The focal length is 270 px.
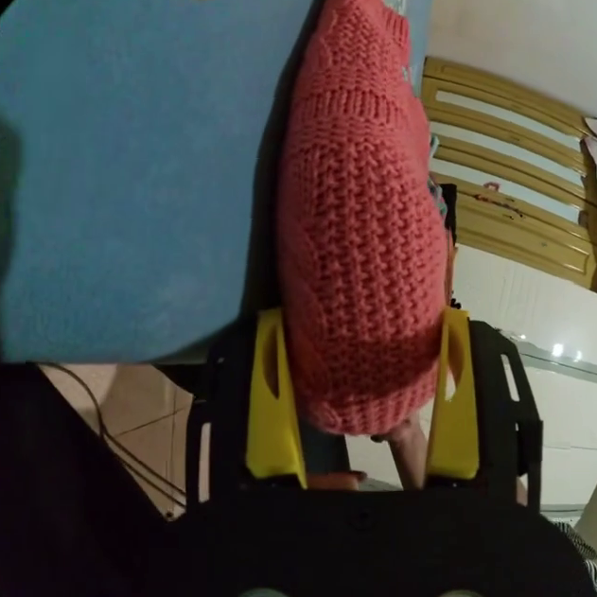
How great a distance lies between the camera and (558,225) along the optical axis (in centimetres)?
181.3

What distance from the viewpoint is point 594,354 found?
1.490m

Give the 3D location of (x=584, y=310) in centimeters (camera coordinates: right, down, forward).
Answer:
(279.4, 6.1, 159.0)

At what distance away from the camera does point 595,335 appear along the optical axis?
150.4 cm

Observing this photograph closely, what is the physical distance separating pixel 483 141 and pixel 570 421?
3236 mm

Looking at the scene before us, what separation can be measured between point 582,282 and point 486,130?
2015 millimetres

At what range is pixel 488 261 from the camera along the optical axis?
6.736 feet

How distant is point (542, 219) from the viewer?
189.3 cm

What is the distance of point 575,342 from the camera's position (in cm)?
160.8

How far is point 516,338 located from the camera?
1.862m

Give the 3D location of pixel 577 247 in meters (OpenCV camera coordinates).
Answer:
(2.845, -0.631, 1.703)

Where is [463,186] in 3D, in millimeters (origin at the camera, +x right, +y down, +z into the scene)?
(1610, -1193, 2224)

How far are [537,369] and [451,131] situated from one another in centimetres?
272.3

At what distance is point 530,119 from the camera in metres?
1.908

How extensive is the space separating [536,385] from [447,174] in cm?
236.4

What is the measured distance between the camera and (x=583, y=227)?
168.1 cm

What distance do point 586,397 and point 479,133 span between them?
3.168 m
